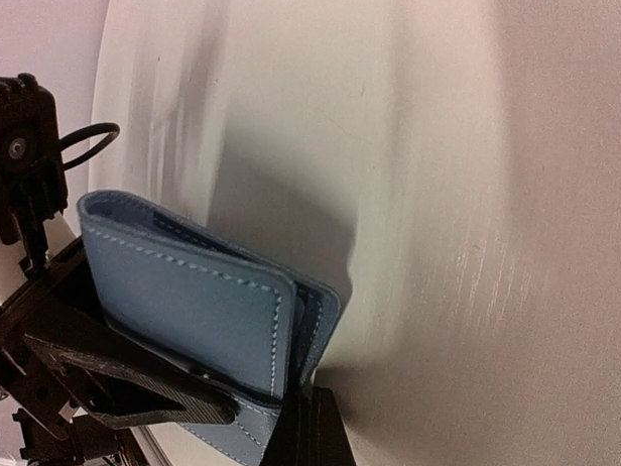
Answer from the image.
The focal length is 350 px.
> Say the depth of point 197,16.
~14.4 cm
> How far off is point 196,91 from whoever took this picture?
~14.4 cm
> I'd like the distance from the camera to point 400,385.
~7.5 cm
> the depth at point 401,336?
~7.4 cm
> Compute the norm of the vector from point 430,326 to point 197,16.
~16.9 cm
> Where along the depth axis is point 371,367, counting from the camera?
~8.1 cm
